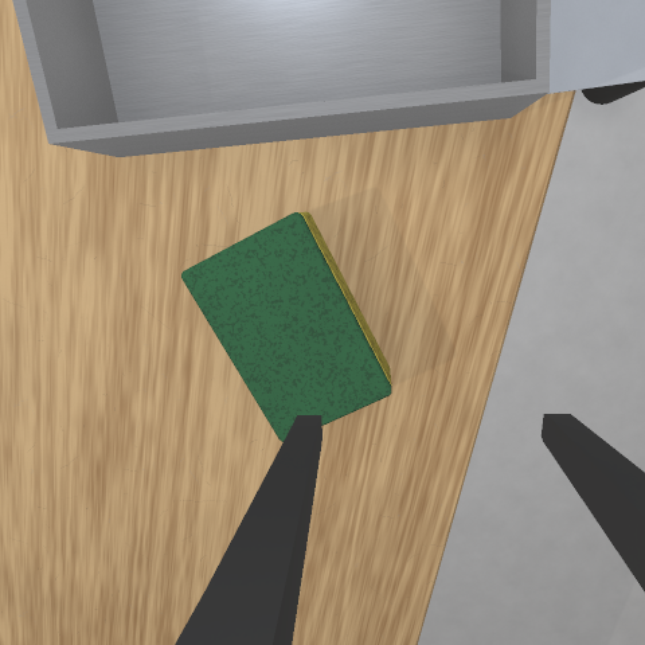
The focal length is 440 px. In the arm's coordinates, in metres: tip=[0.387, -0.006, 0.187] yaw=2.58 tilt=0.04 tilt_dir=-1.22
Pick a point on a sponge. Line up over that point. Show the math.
Sponge: pixel (290, 324)
Spot straight below the gripper: (402, 311)
Error right in the image ≈ -0.062 m
Error up in the image ≈ 0.002 m
Image right, in the arm's axes = (cos(yaw), sin(yaw)) = (cos(2.58), sin(2.58)) = (-0.846, 0.533)
Image up, in the arm's axes = (-sin(yaw), cos(yaw)) = (-0.533, -0.846)
Move = error right × image right + error up × image up = -0.062 × (-0.846, 0.533) + 0.002 × (-0.533, -0.846) = (0.051, -0.035) m
Goal = tip + move = (0.387, -0.006) + (0.051, -0.035) = (0.438, -0.041) m
Distance to move = √(0.051² + (-0.035)²) = 0.062 m
Lined up already (within 0.02 m)? 0.062 ≥ 0.02, so no
